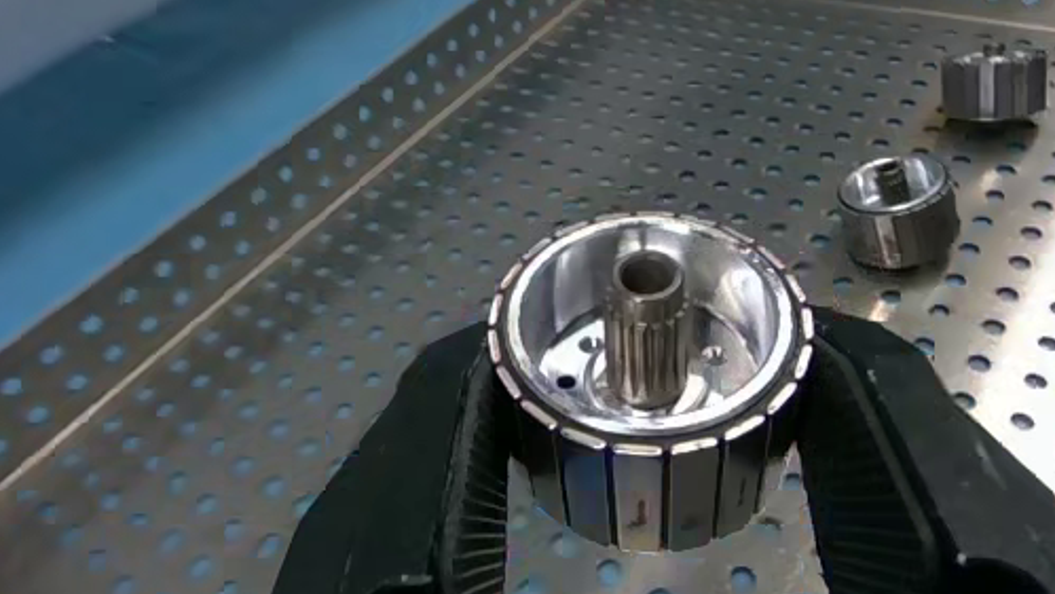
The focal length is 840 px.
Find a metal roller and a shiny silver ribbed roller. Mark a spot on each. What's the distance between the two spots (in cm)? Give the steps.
Metal roller: at (897, 203), depth ≈ 27.3 cm
Shiny silver ribbed roller: at (650, 335), depth ≈ 8.6 cm
Gap in the image plane ≈ 10.3 cm
Depth gap = 27.3 − 8.6 = 18.7 cm
Total distance = √(gap in the image plane² + depth gap²) = √(10.3² + 18.7²) = 21.3 cm
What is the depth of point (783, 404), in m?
0.082
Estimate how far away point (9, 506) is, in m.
0.261
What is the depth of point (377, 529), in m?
0.064
